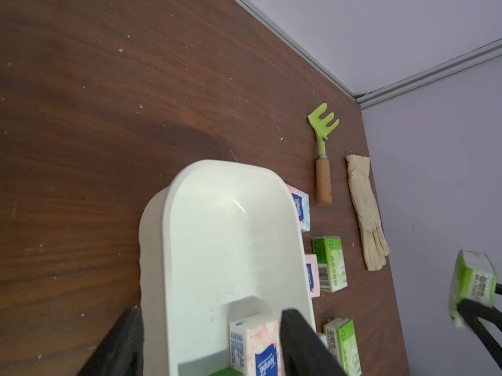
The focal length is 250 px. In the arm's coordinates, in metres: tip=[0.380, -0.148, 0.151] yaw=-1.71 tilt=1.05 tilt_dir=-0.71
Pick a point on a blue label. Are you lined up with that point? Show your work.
Blue label: pixel (266, 359)
Spot straight below the gripper: (97, 289)
Gap right in the picture ≈ 0.150 m
Gap up in the picture ≈ -0.063 m
Picture right, in the arm's axes = (cos(yaw), sin(yaw)) = (cos(-1.71), sin(-1.71)) = (-0.139, -0.990)
Picture up, in the arm's axes = (-sin(yaw), cos(yaw)) = (0.990, -0.139)
Move = gap right * picture right + gap up * picture up = 0.150 * (-0.139, -0.990) + (-0.063) * (0.990, -0.139) = (-0.083, -0.140) m
New position = tip + move = (0.380, -0.148) + (-0.083, -0.140) = (0.297, -0.288) m
Length of the move = sqrt((-0.083)^2 + (-0.140)^2) = 0.163 m
Lined up (within 0.02 m)? 0.163 >= 0.02, so no
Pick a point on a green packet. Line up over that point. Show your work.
Green packet: pixel (473, 282)
Spot straight below the gripper: (97, 289)
Gap right in the picture ≈ 0.336 m
Gap up in the picture ≈ -0.002 m
Picture right, in the arm's axes = (cos(yaw), sin(yaw)) = (cos(-1.71), sin(-1.71)) = (-0.139, -0.990)
Picture up, in the arm's axes = (-sin(yaw), cos(yaw)) = (0.990, -0.139)
Move = gap right * picture right + gap up * picture up = 0.336 * (-0.139, -0.990) + (-0.002) * (0.990, -0.139) = (-0.049, -0.332) m
New position = tip + move = (0.380, -0.148) + (-0.049, -0.332) = (0.331, -0.480) m
Length of the move = sqrt((-0.049)^2 + (-0.332)^2) = 0.336 m
Lined up before the move (within 0.02 m)? 0.336 >= 0.02, so no
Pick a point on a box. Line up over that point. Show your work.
Box: pixel (325, 245)
Spot straight below the gripper: (97, 289)
Gap right in the picture ≈ 0.317 m
Gap up in the picture ≈ 0.042 m
Picture right, in the arm's axes = (cos(yaw), sin(yaw)) = (cos(-1.71), sin(-1.71)) = (-0.139, -0.990)
Picture up, in the arm's axes = (-sin(yaw), cos(yaw)) = (0.990, -0.139)
Move = gap right * picture right + gap up * picture up = 0.317 * (-0.139, -0.990) + 0.042 * (0.990, -0.139) = (-0.002, -0.320) m
New position = tip + move = (0.380, -0.148) + (-0.002, -0.320) = (0.378, -0.468) m
Length of the move = sqrt((-0.002)^2 + (-0.320)^2) = 0.320 m
Lined up before the move (within 0.02 m)? 0.320 >= 0.02, so no
